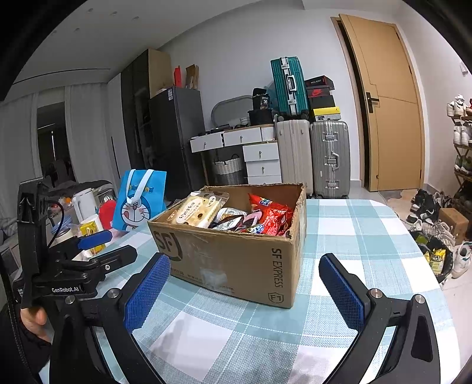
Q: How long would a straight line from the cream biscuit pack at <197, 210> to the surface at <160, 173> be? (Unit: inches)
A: Roughly 20 in.
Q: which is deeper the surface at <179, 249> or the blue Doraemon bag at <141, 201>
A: The blue Doraemon bag at <141, 201>.
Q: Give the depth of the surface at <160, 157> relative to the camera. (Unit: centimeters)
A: Roughly 244 cm.
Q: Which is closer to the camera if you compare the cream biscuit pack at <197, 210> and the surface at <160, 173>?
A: The cream biscuit pack at <197, 210>.
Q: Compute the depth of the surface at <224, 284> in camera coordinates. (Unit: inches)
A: Roughly 9 in.
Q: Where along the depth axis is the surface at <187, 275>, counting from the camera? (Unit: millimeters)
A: Roughly 263 mm.
